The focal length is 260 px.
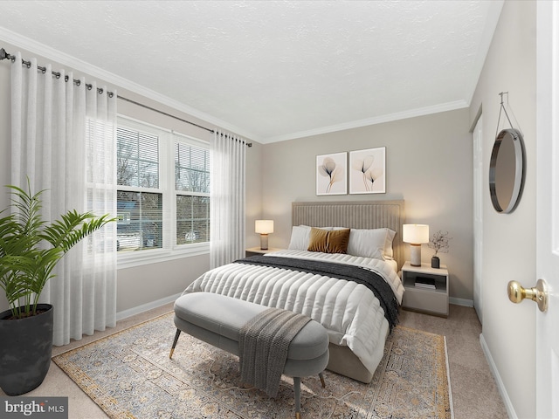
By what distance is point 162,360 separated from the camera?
212 cm

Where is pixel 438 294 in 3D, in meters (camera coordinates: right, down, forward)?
(1.84, 0.98, 2.97)

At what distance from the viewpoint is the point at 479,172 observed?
2.90 meters

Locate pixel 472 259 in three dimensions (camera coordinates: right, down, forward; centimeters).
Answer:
(244, 64, 326)

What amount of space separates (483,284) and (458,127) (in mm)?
2062

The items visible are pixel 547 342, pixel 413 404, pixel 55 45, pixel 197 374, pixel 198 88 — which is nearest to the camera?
pixel 547 342

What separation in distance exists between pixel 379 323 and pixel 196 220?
2.86m

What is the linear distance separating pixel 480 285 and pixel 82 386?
3743mm

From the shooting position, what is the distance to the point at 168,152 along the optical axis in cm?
348

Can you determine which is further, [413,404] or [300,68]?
[300,68]

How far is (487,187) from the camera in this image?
6.78ft

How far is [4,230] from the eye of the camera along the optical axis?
1.83 metres

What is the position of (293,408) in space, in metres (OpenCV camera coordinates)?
(0.09, 1.25, 1.62)

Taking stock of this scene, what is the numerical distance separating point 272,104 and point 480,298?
11.0 feet

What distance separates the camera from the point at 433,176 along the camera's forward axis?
350cm

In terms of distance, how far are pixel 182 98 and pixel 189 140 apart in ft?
2.00

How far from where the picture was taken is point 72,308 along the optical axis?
8.13ft

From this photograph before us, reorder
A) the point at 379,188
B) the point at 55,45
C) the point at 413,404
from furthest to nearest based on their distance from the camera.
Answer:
the point at 379,188 → the point at 55,45 → the point at 413,404

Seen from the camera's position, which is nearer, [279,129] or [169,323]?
[169,323]

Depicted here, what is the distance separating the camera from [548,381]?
0.61 m

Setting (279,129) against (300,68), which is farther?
(279,129)

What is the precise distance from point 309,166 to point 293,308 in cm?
295

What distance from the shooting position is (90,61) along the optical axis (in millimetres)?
2533
